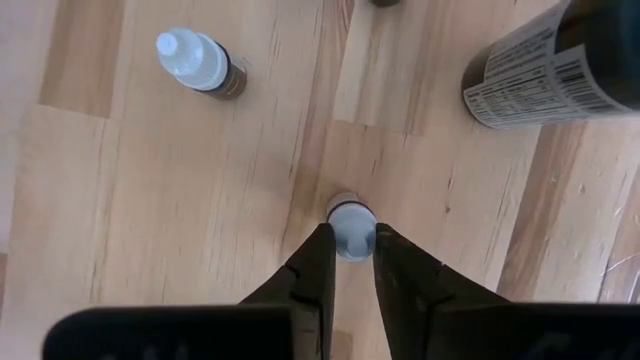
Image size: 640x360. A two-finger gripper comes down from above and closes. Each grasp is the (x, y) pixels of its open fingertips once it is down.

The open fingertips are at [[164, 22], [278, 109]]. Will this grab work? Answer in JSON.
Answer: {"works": true}

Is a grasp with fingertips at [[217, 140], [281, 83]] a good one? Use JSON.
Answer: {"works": false, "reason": "misses"}

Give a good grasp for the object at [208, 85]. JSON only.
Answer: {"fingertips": [[159, 28], [272, 118]]}

